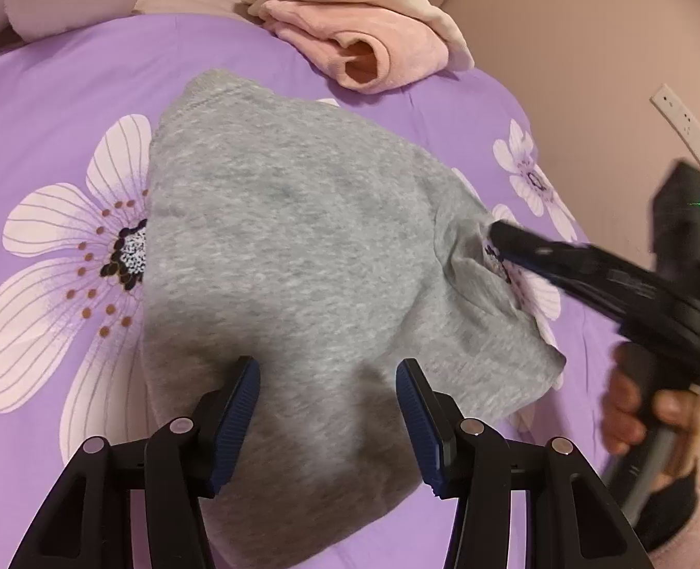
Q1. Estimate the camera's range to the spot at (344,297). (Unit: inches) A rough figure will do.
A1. The range from the camera to the spot at (344,297) is 6 inches.

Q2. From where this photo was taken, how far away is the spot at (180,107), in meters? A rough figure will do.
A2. Seen from the camera, the spot at (180,107) lies at a depth of 0.13 meters.

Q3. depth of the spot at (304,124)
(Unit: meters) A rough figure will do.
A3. The spot at (304,124) sits 0.16 meters from the camera.

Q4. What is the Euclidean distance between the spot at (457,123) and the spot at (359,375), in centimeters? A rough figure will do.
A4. The spot at (359,375) lies at a distance from the spot at (457,123) of about 38 centimeters.

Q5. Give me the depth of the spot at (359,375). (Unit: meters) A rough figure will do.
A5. Relative to the camera, the spot at (359,375) sits at a depth of 0.13 meters.

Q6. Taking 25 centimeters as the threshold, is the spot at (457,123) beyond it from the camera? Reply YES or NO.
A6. YES

